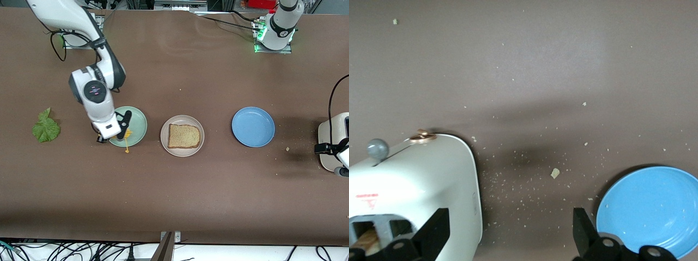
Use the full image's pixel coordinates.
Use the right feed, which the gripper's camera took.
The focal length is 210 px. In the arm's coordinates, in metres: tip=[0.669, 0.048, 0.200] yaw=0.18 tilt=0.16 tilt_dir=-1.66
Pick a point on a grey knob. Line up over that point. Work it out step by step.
Grey knob: pixel (376, 147)
Where the gripper would land: (524, 138)
Error right in the picture ≈ -0.154 m
Error up in the picture ≈ 0.032 m (measured in the arm's xy plane; from this camera angle, the point appears below the landing spot)
Picture right, in the arm's axes = (cos(yaw), sin(yaw)) = (cos(0.18), sin(0.18)) = (0.984, 0.179)
Picture up, in the arm's axes = (-sin(yaw), cos(yaw)) = (-0.179, 0.984)
Move = error right × picture right + error up × picture up = -0.154 × (0.984, 0.179) + 0.032 × (-0.179, 0.984) = (-0.157, 0.004) m
Goal = tip + move = (0.669, 0.048) + (-0.157, 0.004) = (0.512, 0.052) m
Distance to move = √((-0.157)² + 0.004²) = 0.157 m
Lined up before the move (within 0.02 m)? 0.157 ≥ 0.02, so no
